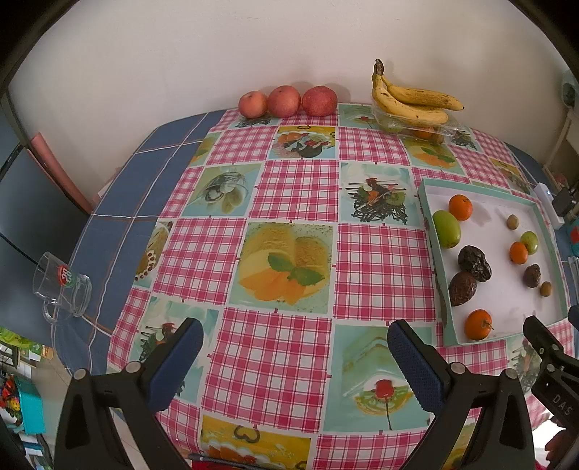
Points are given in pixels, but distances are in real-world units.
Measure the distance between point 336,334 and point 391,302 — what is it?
73mm

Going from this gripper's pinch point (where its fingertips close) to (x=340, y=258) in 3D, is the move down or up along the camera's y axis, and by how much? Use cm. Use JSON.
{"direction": "up", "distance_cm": 3.0}

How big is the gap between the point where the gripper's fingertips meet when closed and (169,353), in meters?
0.077

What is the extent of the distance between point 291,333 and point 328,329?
0.129 feet

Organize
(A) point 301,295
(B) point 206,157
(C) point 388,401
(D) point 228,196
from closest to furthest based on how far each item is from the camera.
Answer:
(C) point 388,401, (A) point 301,295, (D) point 228,196, (B) point 206,157

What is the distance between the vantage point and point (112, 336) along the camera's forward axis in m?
0.231

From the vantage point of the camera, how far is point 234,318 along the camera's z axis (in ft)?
0.788

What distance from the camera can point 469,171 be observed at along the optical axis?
0.987 ft

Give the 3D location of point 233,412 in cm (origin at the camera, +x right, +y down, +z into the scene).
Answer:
(-6.0, 16.1, 17.9)

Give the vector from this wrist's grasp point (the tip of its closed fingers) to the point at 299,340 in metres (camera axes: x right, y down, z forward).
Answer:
(0.007, 0.055, 0.090)

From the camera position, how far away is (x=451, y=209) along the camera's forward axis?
0.256 meters

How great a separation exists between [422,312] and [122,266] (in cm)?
44.7

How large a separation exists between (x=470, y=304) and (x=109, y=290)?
0.537 meters

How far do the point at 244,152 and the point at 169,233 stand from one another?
7.88 inches

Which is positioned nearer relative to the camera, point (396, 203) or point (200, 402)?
point (200, 402)

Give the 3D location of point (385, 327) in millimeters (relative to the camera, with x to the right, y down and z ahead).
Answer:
(100, 79, 218)

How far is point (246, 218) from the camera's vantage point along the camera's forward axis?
30.5cm

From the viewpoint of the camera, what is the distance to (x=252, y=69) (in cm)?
40.7

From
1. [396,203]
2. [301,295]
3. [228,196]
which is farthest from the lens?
[228,196]

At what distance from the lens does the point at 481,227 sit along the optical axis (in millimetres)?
252

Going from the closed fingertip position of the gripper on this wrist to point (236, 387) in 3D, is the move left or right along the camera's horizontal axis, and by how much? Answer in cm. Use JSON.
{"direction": "left", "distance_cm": 5.9}

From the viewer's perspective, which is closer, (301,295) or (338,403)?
(338,403)

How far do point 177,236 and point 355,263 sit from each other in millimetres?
258

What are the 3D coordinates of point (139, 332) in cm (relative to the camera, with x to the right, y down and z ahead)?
(-20.8, 10.5, 23.3)

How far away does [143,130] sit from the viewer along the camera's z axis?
0.560 meters

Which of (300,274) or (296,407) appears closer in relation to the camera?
(296,407)

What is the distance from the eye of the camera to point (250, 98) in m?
0.409
